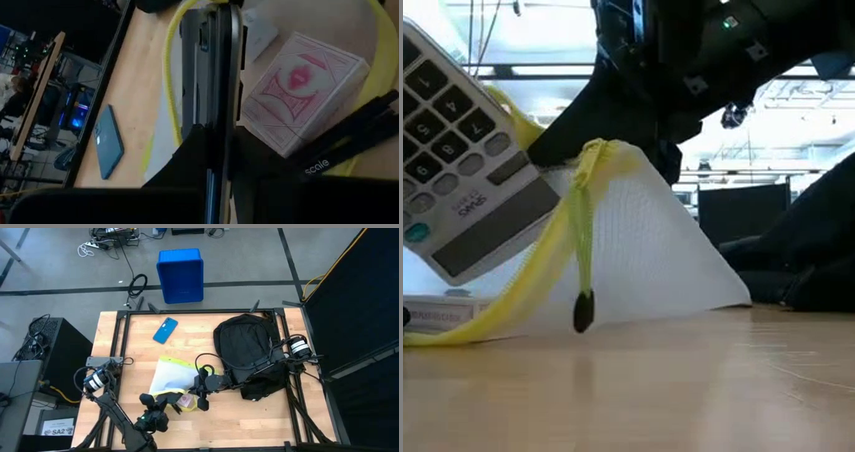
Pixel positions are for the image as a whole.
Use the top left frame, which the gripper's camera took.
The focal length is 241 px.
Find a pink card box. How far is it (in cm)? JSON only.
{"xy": [306, 90], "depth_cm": 20.0}
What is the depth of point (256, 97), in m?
0.238
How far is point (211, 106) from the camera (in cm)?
9.4
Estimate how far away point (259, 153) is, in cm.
7.3
